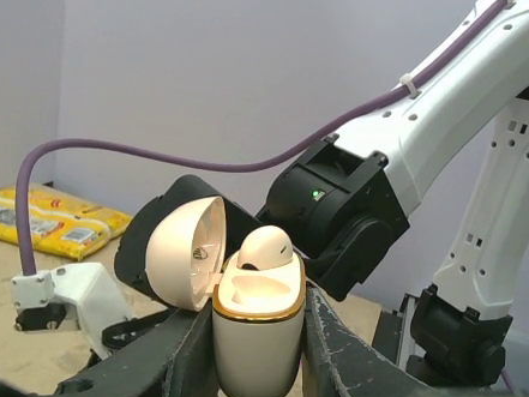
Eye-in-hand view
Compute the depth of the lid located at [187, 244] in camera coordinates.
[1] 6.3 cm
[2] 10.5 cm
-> [2] 10.5 cm
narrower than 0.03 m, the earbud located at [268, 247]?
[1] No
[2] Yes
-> [2] Yes
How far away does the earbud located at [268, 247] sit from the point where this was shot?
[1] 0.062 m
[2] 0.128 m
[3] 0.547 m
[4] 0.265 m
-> [2] 0.128 m
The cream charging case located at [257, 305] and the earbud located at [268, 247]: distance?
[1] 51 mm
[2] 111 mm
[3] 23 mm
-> [3] 23 mm
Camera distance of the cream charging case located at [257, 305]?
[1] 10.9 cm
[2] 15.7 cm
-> [1] 10.9 cm
